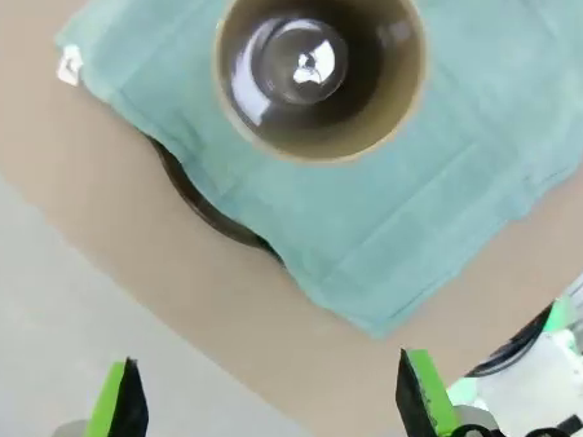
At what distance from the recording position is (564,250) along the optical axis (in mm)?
397

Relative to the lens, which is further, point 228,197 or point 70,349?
point 70,349

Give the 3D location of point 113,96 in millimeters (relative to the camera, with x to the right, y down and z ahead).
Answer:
(-131, -90, 320)

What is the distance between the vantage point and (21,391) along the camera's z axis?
3.903ft

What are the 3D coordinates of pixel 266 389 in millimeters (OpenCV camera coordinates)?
(-24, 165, 433)

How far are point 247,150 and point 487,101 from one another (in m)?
0.19

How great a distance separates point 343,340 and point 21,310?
40.36 inches

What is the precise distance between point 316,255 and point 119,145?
0.18 metres

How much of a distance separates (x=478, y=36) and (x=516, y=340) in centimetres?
39.7

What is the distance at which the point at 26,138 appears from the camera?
13.64 inches

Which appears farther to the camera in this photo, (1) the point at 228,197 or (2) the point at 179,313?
(2) the point at 179,313

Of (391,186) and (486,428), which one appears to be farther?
(391,186)

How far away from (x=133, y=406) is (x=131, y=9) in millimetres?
280

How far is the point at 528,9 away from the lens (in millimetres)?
318

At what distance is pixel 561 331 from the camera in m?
0.57

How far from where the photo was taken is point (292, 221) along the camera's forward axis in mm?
368

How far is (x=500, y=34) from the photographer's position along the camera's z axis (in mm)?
325

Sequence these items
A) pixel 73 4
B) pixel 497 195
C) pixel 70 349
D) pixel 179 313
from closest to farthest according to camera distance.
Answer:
pixel 73 4, pixel 497 195, pixel 179 313, pixel 70 349

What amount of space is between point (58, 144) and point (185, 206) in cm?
11.9

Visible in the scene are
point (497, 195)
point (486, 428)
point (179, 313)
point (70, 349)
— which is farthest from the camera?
point (70, 349)

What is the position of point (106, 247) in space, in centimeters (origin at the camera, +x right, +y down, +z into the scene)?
(-15.8, 2.4, 37.9)

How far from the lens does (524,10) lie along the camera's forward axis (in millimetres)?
318

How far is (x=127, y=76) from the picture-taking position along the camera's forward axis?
32.0cm
